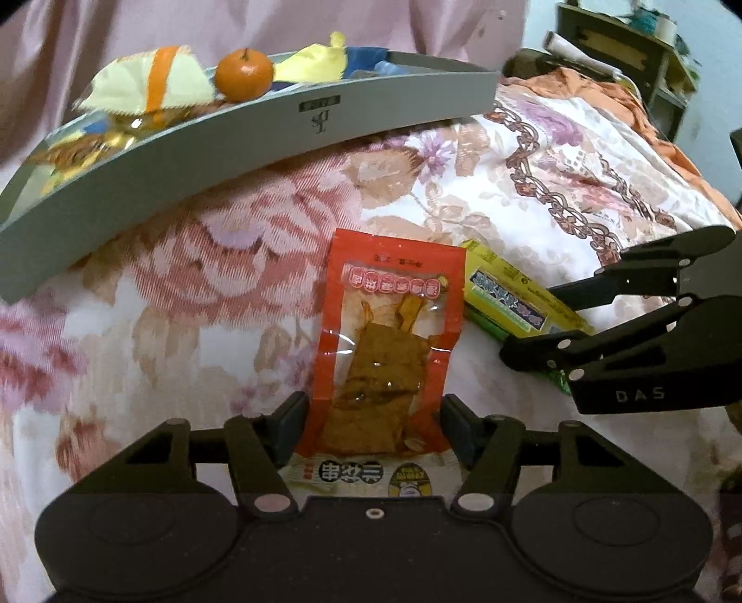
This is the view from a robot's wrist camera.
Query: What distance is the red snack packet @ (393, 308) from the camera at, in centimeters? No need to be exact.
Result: 17
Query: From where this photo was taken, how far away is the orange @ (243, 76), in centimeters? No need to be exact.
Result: 14
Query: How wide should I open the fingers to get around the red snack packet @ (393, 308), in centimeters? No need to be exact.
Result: 6
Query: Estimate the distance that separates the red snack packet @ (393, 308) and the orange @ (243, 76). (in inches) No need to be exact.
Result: 6
